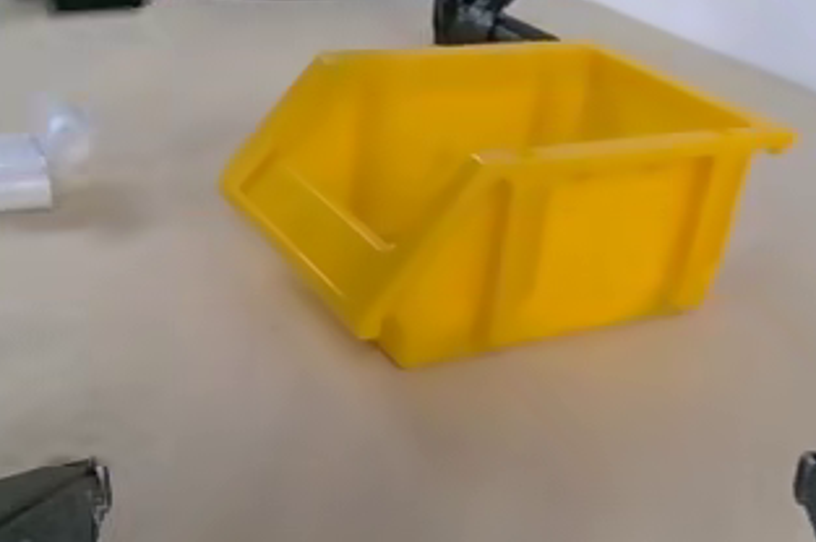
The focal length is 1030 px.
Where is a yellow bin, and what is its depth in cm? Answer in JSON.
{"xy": [478, 201], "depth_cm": 33.6}
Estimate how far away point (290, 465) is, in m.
0.32
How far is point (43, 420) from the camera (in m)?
0.32
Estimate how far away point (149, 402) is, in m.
0.34
